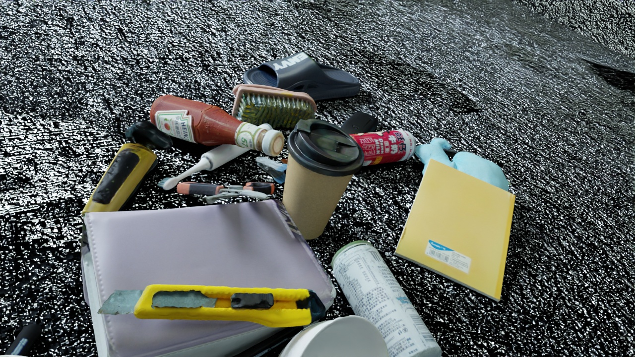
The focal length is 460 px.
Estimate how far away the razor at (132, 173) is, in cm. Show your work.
Edges: (155, 125), (83, 214)
Real size across the line of sight ≈ 13.8 cm
Apparent size = √((155 - 83)² + (214 - 125)²) = 114 px
Depth = focal length × real size / apparent size = 460 × 13.8 / 114 = 55.7 cm
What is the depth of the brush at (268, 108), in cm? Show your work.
Edges: (234, 100), (314, 114)
Real size across the line of sight ≈ 13.9 cm
Apparent size = √((314 - 234)² + (114 - 100)²) = 81 px
Depth = focal length × real size / apparent size = 460 × 13.9 / 81 = 78.9 cm
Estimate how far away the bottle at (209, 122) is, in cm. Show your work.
Edges: (150, 110), (284, 144)
Real size across the line of sight ≈ 19.1 cm
Apparent size = √((284 - 150)² + (144 - 110)²) = 138 px
Depth = focal length × real size / apparent size = 460 × 19.1 / 138 = 63.7 cm
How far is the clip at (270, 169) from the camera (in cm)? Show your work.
Edges: (255, 159), (286, 169)
Real size across the line of sight ≈ 4.7 cm
Apparent size = √((286 - 255)² + (169 - 159)²) = 33 px
Depth = focal length × real size / apparent size = 460 × 4.7 / 33 = 65.5 cm
